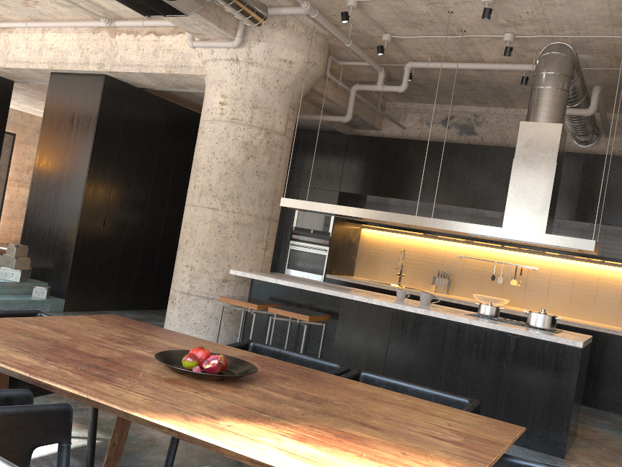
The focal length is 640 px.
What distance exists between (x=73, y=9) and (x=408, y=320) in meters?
5.48

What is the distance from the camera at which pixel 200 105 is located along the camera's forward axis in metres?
9.88

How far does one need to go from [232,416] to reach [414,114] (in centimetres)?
841

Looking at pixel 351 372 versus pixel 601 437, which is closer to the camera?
pixel 351 372

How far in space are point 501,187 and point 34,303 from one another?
594cm

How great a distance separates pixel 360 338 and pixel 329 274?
333cm

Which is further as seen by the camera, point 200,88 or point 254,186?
point 200,88

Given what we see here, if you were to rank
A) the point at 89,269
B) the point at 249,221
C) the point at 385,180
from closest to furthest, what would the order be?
the point at 249,221 < the point at 89,269 < the point at 385,180

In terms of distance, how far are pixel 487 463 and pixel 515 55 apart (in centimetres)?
587

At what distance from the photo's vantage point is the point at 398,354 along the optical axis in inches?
229

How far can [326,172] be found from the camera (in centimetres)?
944

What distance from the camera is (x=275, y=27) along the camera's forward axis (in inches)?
263

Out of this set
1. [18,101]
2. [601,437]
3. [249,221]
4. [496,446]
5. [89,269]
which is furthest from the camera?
[18,101]

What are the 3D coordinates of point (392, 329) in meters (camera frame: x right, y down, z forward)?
(0.75, 0.88, 5.85)

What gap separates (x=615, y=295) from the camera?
8.39 metres

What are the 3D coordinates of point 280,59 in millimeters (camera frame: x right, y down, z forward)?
(-328, -1850, 6796)

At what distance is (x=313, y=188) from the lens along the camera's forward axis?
9.52m

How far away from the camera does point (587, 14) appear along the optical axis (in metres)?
5.64

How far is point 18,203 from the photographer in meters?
17.1

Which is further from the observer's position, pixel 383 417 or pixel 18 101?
pixel 18 101

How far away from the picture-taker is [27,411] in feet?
6.74

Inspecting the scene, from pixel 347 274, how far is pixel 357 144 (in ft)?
6.81

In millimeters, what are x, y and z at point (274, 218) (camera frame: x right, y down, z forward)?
(-405, -167, 7221)
